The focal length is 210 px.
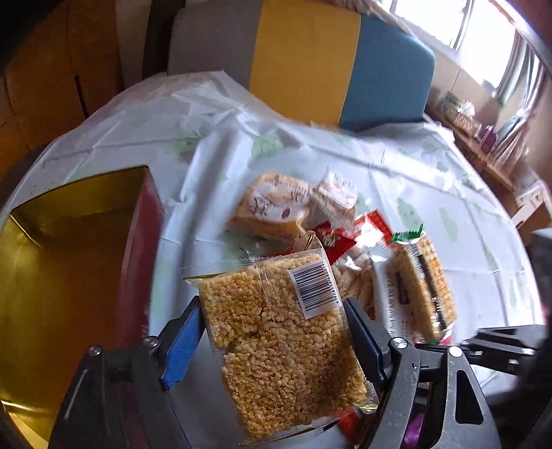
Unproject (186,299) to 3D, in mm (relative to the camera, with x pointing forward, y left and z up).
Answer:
(153, 68, -46)

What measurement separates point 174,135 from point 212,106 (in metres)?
0.149

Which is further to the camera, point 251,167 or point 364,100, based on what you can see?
point 364,100

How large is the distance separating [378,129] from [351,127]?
11.8cm

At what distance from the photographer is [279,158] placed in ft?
0.843

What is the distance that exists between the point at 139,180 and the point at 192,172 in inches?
2.78

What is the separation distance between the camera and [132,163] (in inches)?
9.11

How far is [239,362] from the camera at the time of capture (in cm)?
8.5

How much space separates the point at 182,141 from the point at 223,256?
0.201m

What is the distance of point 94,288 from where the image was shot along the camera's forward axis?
13.7cm

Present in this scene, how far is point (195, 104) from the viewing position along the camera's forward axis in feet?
1.140

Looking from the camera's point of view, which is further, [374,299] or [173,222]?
[173,222]

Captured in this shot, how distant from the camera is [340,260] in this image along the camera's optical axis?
0.164 meters

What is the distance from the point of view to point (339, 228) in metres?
0.168

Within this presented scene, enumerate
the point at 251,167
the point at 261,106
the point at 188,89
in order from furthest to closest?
1. the point at 261,106
2. the point at 188,89
3. the point at 251,167

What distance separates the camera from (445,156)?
0.513 metres

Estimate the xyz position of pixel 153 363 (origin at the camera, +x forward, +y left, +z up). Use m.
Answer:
(0.059, 0.043, -0.044)
